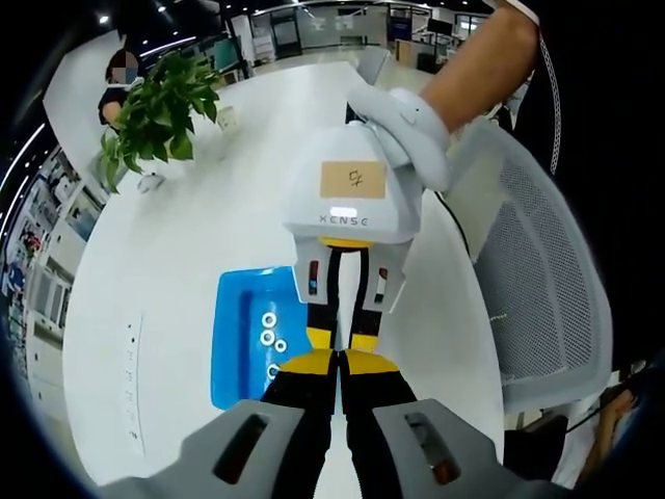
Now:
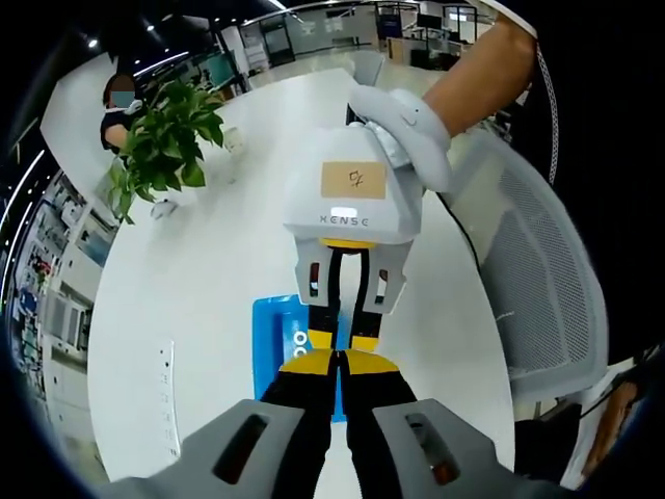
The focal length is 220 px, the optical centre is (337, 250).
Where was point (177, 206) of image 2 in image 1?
[164, 180]
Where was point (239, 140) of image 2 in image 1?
[233, 119]
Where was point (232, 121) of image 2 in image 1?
[229, 100]
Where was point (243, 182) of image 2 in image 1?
[232, 159]
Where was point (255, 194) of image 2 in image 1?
[241, 171]
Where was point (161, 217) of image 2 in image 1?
[148, 191]
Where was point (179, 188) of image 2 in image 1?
[166, 160]
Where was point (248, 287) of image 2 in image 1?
[222, 263]
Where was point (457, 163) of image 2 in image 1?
[455, 153]
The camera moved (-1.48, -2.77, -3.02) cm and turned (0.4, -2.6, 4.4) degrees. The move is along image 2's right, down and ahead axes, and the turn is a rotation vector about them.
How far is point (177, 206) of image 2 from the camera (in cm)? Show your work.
In image 1: (164, 180)
Lens distortion: too large to triangulate
Depth by eye ~ 55.0 cm
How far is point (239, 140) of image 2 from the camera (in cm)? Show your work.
In image 1: (233, 119)
Lens distortion: too large to triangulate
Depth by eye ~ 60.4 cm
